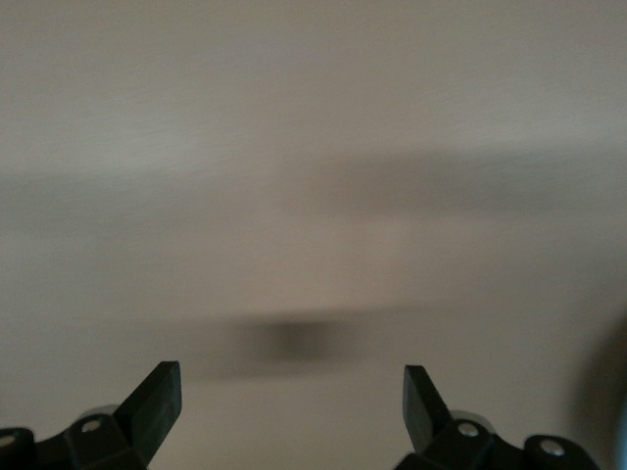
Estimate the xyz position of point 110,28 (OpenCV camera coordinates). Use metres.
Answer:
(-0.099, -0.101, 0.181)

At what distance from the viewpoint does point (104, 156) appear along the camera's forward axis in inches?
7.51

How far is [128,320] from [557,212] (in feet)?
0.767

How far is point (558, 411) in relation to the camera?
212 millimetres

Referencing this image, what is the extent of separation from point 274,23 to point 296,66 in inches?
0.87

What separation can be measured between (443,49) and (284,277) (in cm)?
13.7

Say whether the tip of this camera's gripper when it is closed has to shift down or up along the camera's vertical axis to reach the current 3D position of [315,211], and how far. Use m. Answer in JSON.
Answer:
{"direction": "up", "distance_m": 0.076}

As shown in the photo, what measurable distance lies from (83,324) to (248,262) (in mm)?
98

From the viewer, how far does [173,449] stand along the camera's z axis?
21.9cm

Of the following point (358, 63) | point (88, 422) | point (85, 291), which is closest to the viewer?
point (88, 422)

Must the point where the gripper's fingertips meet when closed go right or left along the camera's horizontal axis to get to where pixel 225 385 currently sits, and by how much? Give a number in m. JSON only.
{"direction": "left", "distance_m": 0.040}

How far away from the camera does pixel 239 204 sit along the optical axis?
0.194 m

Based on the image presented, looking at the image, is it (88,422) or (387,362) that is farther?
(387,362)

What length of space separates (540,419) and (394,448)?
0.276 ft

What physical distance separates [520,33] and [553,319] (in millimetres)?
147

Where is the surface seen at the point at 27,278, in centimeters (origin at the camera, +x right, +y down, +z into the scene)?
(-15.5, 2.1, 20.2)

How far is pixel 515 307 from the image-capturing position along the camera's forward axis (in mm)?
203

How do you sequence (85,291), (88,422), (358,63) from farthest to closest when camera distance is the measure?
(85,291) → (358,63) → (88,422)

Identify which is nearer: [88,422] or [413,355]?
[88,422]

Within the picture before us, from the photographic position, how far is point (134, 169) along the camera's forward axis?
192mm

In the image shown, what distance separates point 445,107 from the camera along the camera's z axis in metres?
0.186

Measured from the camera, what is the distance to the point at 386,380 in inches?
8.28

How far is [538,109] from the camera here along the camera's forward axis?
0.186 m

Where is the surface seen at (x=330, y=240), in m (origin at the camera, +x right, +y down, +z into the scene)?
(0.007, 0.001, 0.197)

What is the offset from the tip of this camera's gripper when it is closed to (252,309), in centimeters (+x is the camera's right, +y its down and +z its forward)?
(-2.4, -2.4, 4.0)

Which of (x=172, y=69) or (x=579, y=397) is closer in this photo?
(x=172, y=69)

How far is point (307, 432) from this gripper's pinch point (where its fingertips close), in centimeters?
7.1
